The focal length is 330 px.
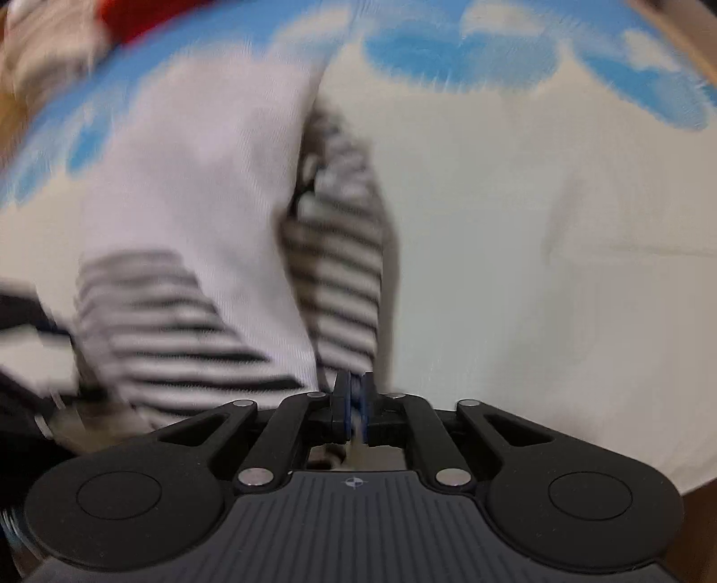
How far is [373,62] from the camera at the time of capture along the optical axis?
0.348 metres

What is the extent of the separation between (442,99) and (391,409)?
1.090 ft

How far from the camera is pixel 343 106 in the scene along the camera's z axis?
1.057ft

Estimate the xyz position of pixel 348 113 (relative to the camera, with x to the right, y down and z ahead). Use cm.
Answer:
(-1.1, -19.8, 31.6)

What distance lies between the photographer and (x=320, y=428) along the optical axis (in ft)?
0.299

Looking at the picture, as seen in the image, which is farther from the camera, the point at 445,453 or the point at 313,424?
the point at 313,424

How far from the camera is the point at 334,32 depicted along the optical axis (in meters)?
0.397

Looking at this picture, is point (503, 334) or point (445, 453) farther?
point (503, 334)

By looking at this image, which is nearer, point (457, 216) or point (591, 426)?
point (591, 426)

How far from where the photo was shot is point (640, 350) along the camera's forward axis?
18.9 centimetres

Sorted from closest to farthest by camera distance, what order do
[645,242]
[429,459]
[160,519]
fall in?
[160,519], [429,459], [645,242]

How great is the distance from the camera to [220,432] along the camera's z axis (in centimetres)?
7.3

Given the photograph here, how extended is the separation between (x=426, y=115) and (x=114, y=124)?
55.2 centimetres

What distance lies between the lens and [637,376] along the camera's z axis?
18.4cm

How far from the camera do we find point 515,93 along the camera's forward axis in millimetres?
296

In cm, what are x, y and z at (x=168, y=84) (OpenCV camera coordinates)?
(-32.8, -37.4, 42.0)

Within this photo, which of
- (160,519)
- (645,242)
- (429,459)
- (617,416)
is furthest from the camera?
(645,242)

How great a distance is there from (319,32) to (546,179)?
42.2cm

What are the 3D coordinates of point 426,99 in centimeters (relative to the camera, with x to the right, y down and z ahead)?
(7.2, -21.6, 30.8)

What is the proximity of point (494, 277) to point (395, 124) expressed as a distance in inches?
7.23

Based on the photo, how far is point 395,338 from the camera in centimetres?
22.7

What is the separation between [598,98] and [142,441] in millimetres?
498

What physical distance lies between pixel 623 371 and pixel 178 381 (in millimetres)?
293
